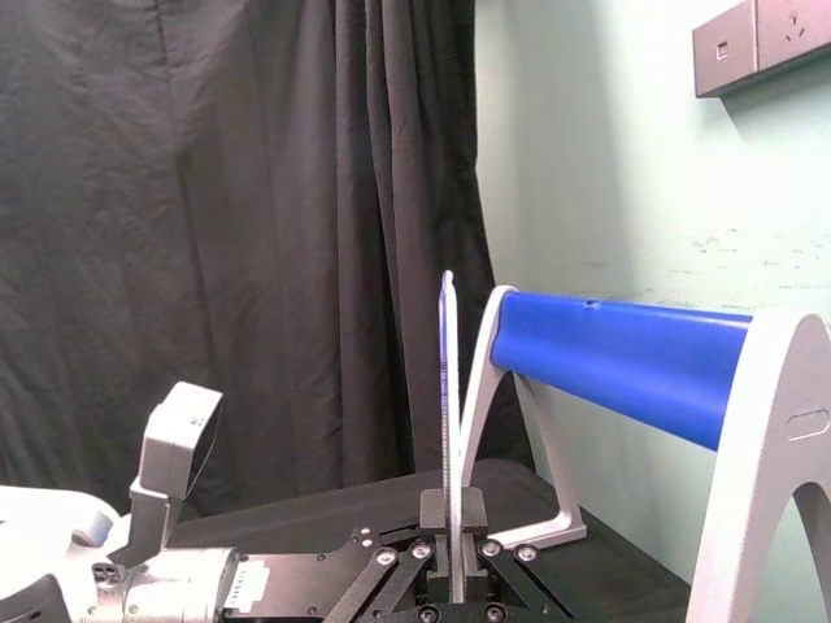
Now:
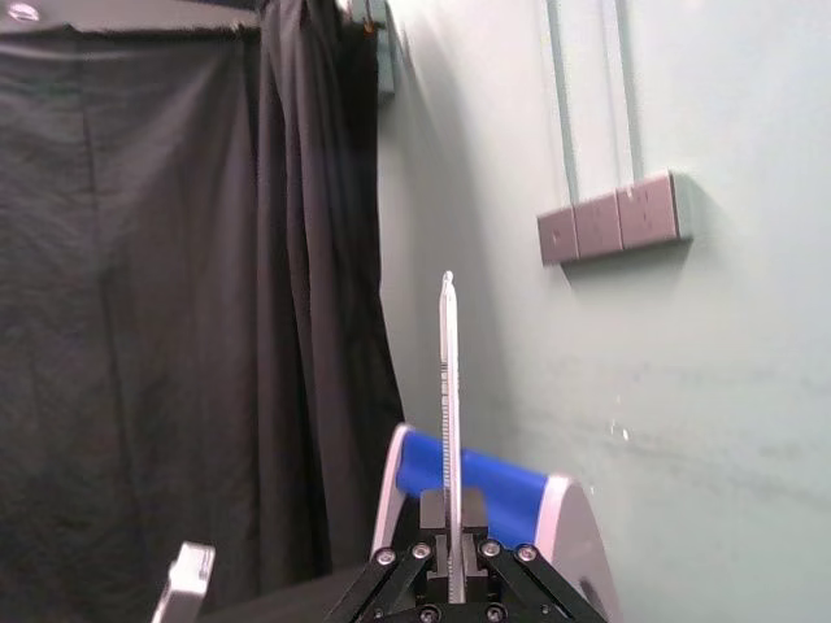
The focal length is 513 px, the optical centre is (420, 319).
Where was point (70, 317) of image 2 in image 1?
[151, 201]
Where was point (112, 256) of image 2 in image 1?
[187, 134]
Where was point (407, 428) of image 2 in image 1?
[506, 288]
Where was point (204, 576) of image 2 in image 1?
[197, 424]
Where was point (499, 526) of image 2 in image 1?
[649, 398]
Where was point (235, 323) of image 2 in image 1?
[315, 206]
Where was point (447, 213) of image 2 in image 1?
[560, 64]
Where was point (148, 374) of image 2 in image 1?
[229, 262]
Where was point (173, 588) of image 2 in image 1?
[150, 436]
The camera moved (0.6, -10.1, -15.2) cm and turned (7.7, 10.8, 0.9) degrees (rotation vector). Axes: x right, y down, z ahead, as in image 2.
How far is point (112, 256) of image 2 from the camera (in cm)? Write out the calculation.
Same point in image 1: (187, 134)
Lens distortion: small
Without the rotation = (187, 134) rotated by (-7.7, -10.8, -0.9) degrees = (68, 198)
Shift in y = 198 − 256 = -58 px
Pixels from centre = 198 − 319 = -121 px
Depth = (focal length × move down − pixels from centre × move ahead) / shift = (513 × (-10.1) − (-121) × (-15.2)) / (-58) = (-5181.3 − 1839.2) / (-58) = -7020.5 / (-58) = 121.0 cm
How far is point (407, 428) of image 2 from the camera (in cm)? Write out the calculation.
Same point in image 1: (506, 288)
Lens distortion: small
Without the rotation = (506, 288) rotated by (-7.7, -10.8, -0.9) degrees = (408, 357)
Shift in y = 357 − 428 = -71 px
Pixels from centre = 357 − 319 = 38 px
Depth = (focal length × move down − pixels from centre × move ahead) / shift = (513 × (-10.1) − 38 × (-15.2)) / (-71) = (-5181.3 − (-577.6)) / (-71) = -4603.7 / (-71) = 64.8 cm
